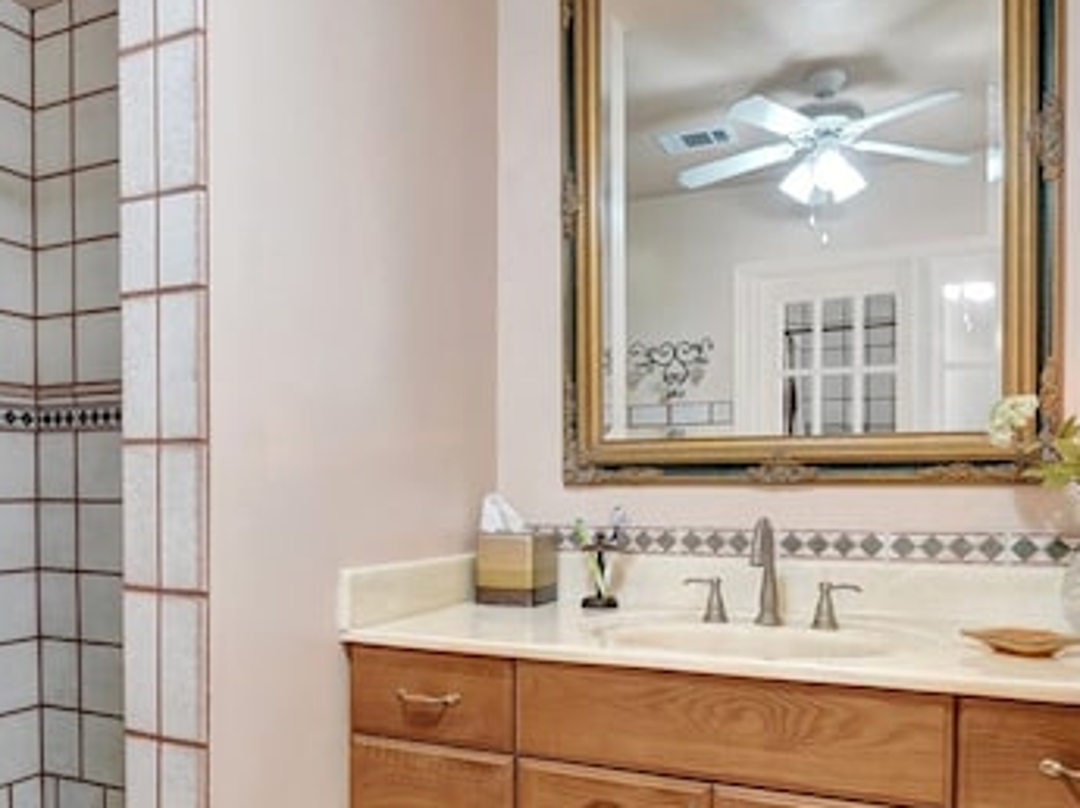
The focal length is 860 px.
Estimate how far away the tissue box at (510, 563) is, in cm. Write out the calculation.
Endpoints: (473, 568), (558, 568)
Actual size: about 17.4 cm
Apparent size = 558 - 473 = 85 px
Depth = focal length * actual size / apparent size = 860 * 17.4 / 85 = 176.0 cm
